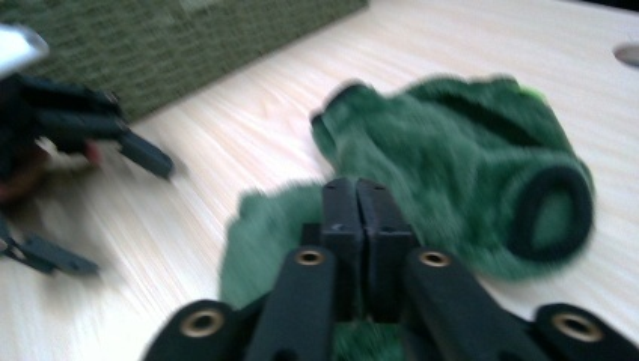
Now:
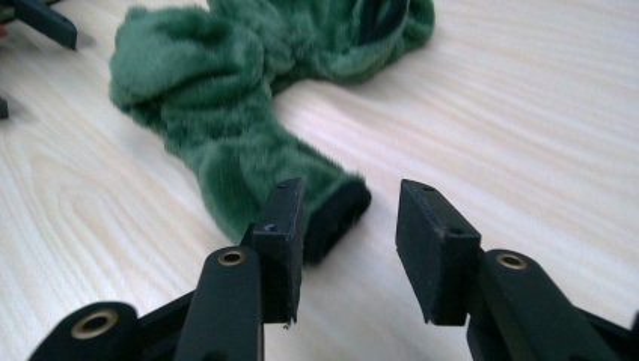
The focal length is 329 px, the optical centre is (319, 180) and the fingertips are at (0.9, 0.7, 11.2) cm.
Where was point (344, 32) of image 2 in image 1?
[490, 219]
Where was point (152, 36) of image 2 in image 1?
[267, 249]
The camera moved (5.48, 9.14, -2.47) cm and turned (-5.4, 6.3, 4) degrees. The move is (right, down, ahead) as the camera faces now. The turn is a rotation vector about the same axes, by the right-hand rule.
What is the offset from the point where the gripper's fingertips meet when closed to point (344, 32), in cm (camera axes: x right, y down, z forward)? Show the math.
Same point in image 1: (490, 219)
Lens distortion: small
With the camera's turn undone = (490, 219) rotated by (5.4, -6.3, -4) degrees = (447, 177)
Shift in y = 177 - 32 = 145 px
Pixels from centre = 177 - 180 = -3 px
Depth = (focal length * move down - pixels from centre * move ahead) / shift = (329 * 9.14 - (-3) * (-2.47)) / 145 = (3007.06 - 7.41) / 145 = 2999.65 / 145 = 20.7 cm
Right of the camera = (x - centre x) * depth / focal length = (344 - 319) * 20.7 / 329 = 1.6 cm
Down from the camera = (y - centre y) * depth / focal length = (32 - 180) * 20.7 / 329 = -9.3 cm
Offset = (right, down, depth) - fingertips = (1.6, -9.3, 20.7) - (0.9, 0.7, 11.2) = (0.7, -10.0, 9.5) cm
Between the fingers? no
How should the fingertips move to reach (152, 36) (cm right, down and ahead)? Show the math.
Same point in image 1: (267, 249)
Lens distortion: small
With the camera's turn undone = (267, 249) rotated by (5.4, -6.3, -4) degrees = (234, 223)
Shift in y = 223 - 36 = 187 px
Pixels from centre = 223 - 180 = 43 px
Depth = (focal length * move down - pixels from centre * move ahead) / shift = (329 * 9.14 - 43 * (-2.47)) / 187 = (3007.06 - (-106.21)) / 187 = 3113.27 / 187 = 16.6 cm
Right of the camera = (x - centre x) * depth / focal length = (152 - 319) * 16.6 / 329 = -8.4 cm
Down from the camera = (y - centre y) * depth / focal length = (36 - 180) * 16.6 / 329 = -7.3 cm
Offset = (right, down, depth) - fingertips = (-8.4, -7.3, 16.6) - (0.9, 0.7, 11.2) = (-9.3, -8.0, 5.4) cm
Between the fingers? no
